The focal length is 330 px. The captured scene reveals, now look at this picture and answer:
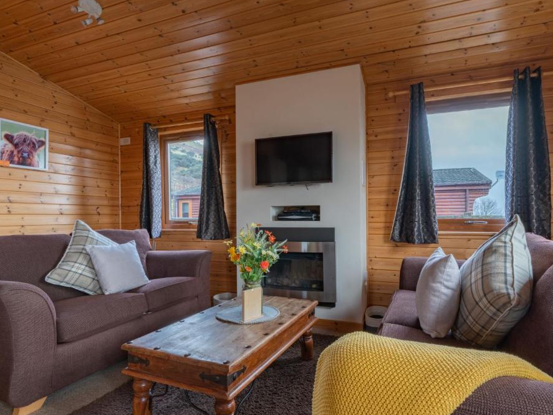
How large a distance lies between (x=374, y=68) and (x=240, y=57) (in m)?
1.29

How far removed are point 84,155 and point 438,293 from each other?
171 inches

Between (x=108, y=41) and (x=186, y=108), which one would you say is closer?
(x=108, y=41)

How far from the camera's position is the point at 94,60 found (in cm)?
354

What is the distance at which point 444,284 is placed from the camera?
1423mm

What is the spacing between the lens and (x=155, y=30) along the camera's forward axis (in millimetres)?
2995

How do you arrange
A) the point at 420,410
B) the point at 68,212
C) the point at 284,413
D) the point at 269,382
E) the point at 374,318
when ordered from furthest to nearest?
the point at 68,212, the point at 374,318, the point at 269,382, the point at 284,413, the point at 420,410

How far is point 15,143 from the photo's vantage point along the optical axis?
3.53 metres

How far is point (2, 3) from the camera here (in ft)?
9.68

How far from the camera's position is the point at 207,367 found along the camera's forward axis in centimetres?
135

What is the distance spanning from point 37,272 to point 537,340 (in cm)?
276

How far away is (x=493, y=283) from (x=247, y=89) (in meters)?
3.00

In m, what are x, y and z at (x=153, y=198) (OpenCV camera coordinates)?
(-1.55, -0.11, 4.27)

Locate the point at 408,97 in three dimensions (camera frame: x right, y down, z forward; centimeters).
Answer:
(130, -108, 326)

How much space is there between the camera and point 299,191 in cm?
328

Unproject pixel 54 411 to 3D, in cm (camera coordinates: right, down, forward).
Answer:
(-115, 106, 175)

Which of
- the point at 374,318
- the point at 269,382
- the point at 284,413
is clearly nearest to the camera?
the point at 284,413

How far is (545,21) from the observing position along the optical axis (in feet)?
8.15

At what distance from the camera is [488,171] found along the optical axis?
10.1 feet

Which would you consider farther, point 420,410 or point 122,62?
point 122,62

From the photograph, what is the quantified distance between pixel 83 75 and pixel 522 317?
443cm

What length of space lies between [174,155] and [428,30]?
3.31m

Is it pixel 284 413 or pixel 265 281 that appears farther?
pixel 265 281
